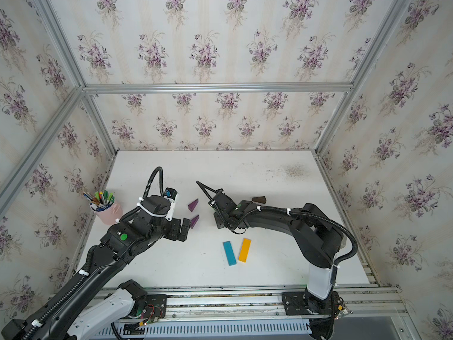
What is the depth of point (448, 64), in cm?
62.0
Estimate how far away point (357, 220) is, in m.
0.991
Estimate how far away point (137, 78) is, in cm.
94.8
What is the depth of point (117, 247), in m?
0.465
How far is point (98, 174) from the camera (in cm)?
111.4
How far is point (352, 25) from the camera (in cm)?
81.0
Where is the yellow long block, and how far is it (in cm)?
(244, 250), 86.9 cm
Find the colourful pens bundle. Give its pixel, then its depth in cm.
(102, 201), 89.9 cm
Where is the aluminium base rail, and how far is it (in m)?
(240, 312), 0.738 m
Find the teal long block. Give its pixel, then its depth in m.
(227, 246), 0.867 m
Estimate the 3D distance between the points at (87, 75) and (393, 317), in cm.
146.5
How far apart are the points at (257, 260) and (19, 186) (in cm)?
81.8
